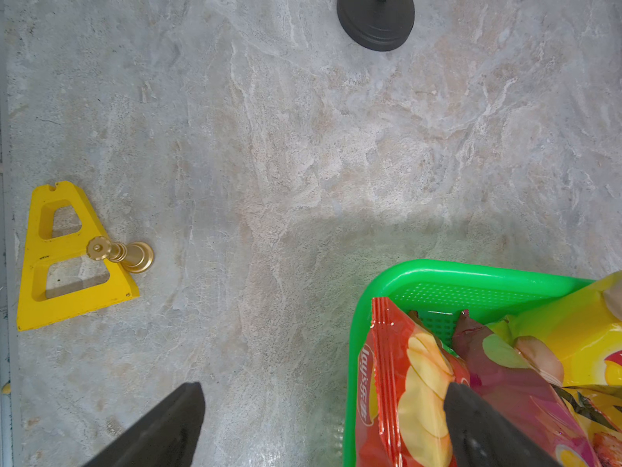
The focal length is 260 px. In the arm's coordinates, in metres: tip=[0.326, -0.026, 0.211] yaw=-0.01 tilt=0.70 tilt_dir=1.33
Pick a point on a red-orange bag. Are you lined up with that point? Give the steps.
Red-orange bag: pixel (407, 384)
Going straight down, the gripper lands at: (291, 331)
Gap right in the image ~ 0.050 m
Gap up in the image ~ -0.009 m
Image right, in the arm's axes = (cos(yaw), sin(yaw)) = (cos(-0.01), sin(-0.01)) = (1.000, -0.010)
Image up, in the arm's axes = (-sin(yaw), cos(yaw)) = (0.010, 1.000)
Move = gap right * image right + gap up * image up = 0.050 * (1.000, -0.010) + (-0.009) * (0.010, 1.000) = (0.050, -0.009) m
Goal = tip + move = (0.326, -0.026) + (0.050, -0.009) = (0.376, -0.035) m
Distance to move = sqrt(0.050**2 + (-0.009)**2) = 0.051 m
Lined up (within 0.02 m)? 0.051 >= 0.02, so no
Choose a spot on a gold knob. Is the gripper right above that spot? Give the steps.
Gold knob: pixel (122, 254)
Going straight down, the gripper lands at: (291, 331)
Gap right in the image ~ -0.154 m
Gap up in the image ~ 0.070 m
Image right, in the arm's axes = (cos(yaw), sin(yaw)) = (cos(-0.01), sin(-0.01)) = (1.000, -0.010)
Image up, in the arm's axes = (-sin(yaw), cos(yaw)) = (0.010, 1.000)
Move = gap right * image right + gap up * image up = -0.154 * (1.000, -0.010) + 0.070 * (0.010, 1.000) = (-0.153, 0.072) m
Goal = tip + move = (0.326, -0.026) + (-0.153, 0.072) = (0.173, 0.046) m
Distance to move = sqrt((-0.153)**2 + 0.072**2) = 0.169 m
Lined up (within 0.02 m)? 0.169 >= 0.02, so no
